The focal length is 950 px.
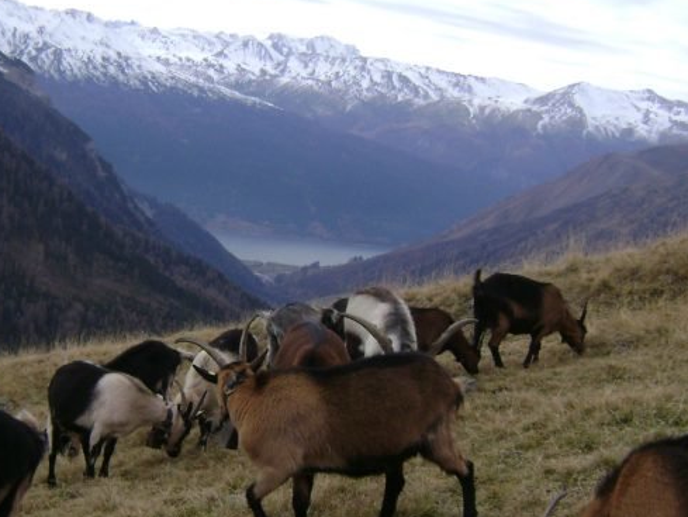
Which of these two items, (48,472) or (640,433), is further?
(48,472)

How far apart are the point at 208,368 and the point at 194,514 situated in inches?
195

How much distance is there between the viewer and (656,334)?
1220cm

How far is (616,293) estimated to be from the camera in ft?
48.6

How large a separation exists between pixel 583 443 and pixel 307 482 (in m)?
2.58

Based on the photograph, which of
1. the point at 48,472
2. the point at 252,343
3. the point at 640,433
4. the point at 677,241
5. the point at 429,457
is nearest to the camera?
the point at 429,457

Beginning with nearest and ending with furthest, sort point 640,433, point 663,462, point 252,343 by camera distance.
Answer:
point 663,462, point 640,433, point 252,343

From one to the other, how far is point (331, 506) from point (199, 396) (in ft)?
14.2

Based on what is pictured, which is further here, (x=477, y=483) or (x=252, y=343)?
(x=252, y=343)

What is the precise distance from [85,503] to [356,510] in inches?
143

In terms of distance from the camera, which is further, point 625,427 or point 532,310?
point 532,310

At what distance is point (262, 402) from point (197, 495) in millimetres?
2346

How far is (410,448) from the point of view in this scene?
6488 millimetres

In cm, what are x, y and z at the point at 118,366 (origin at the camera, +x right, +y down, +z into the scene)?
(-311, 151, 1336)

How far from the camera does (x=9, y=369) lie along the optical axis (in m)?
19.0

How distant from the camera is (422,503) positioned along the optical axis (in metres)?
7.16

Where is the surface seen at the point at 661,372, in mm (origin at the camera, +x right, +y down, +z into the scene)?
(3473, 1247, 10106)

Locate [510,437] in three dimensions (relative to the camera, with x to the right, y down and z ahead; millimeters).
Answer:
(1528, 1647, 8583)

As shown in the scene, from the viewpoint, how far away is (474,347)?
12268 millimetres

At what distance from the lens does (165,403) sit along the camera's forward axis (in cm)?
1199

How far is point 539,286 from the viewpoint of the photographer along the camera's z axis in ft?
40.7

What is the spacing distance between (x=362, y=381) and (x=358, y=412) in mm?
246

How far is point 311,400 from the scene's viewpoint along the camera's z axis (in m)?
6.58
